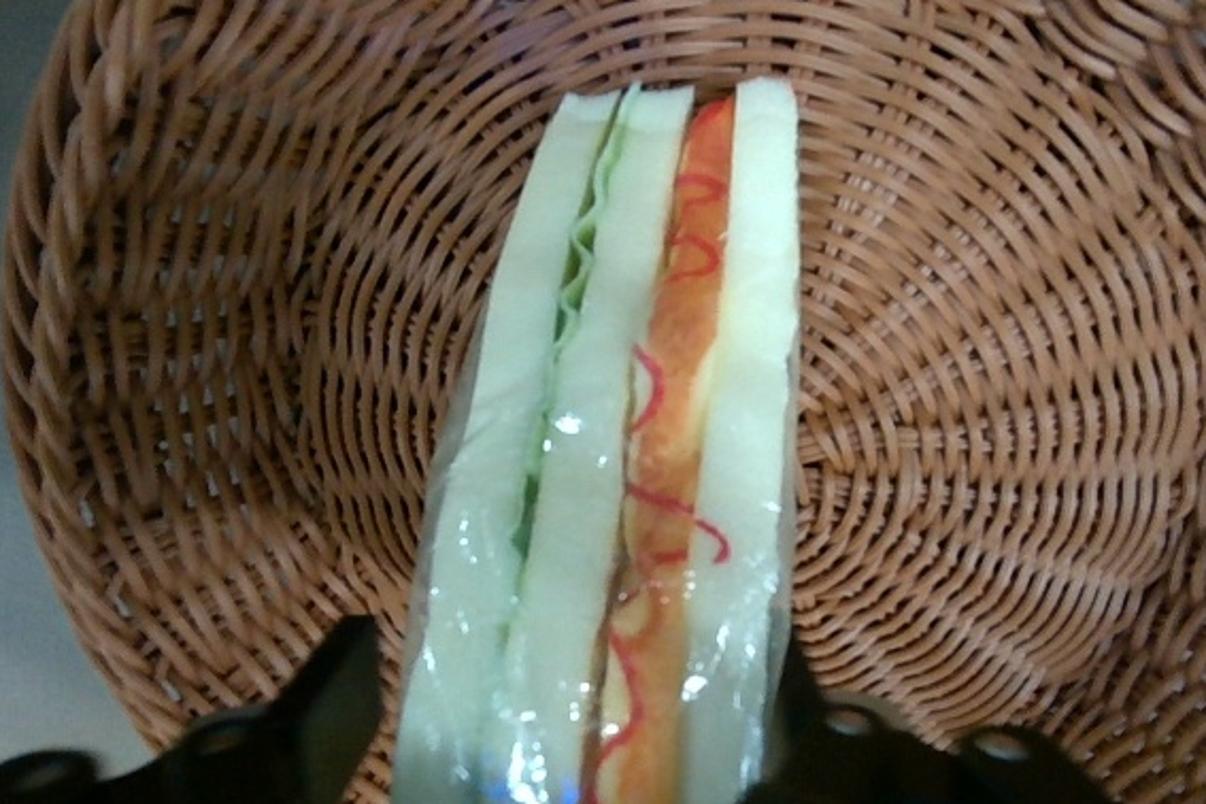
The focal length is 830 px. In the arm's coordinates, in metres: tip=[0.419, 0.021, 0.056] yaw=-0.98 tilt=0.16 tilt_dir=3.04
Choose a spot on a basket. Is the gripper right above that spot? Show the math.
Basket: pixel (1005, 283)
Where the gripper would land: (638, 538)
Error right in the image ≈ 0.081 m
Error up in the image ≈ 0.066 m
Image right, in the arm's axes = (cos(yaw), sin(yaw)) = (cos(-0.98), sin(-0.98)) = (0.557, -0.830)
Image up, in the arm's axes = (-sin(yaw), cos(yaw)) = (0.830, 0.557)
Move = error right · image right + error up · image up = 0.081 · (0.557, -0.830) + 0.066 · (0.830, 0.557) = (0.100, -0.030) m
Target = tip + move = (0.419, 0.021) + (0.100, -0.030) = (0.519, -0.009) m
Length of the move = √(0.100² + (-0.030)²) = 0.104 m
Lined up (within 0.02 m)? 0.104 ≥ 0.02, so no
